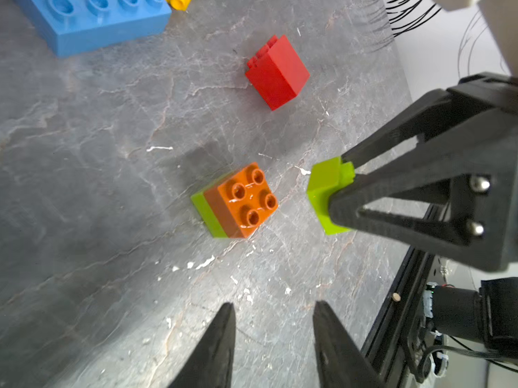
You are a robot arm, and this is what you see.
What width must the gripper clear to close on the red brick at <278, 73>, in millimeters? 44 millimetres
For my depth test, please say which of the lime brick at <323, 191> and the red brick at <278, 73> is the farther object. the red brick
